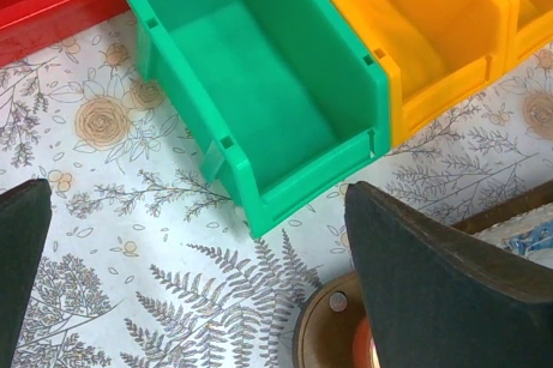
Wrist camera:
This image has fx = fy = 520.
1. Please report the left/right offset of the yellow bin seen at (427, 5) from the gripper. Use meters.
0.182 to the right
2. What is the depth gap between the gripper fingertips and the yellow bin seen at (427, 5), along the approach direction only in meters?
0.263
